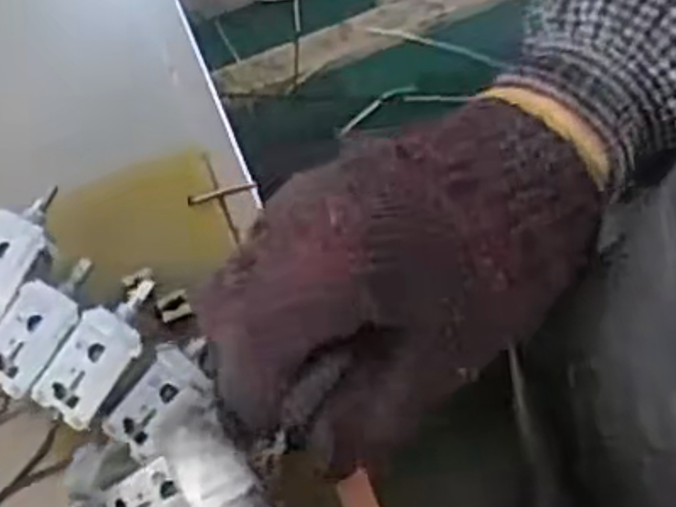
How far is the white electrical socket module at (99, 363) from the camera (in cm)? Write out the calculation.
Edges: (150, 278), (54, 416)
Real size ≈ 5.9 cm
Size in pixels = √((150 − 54)² + (416 − 278)²) = 168 px
Focal length ≈ 1030 px
Depth = focal length × real size ÷ size in pixels = 1030 × 5.9 ÷ 168 = 36.2 cm
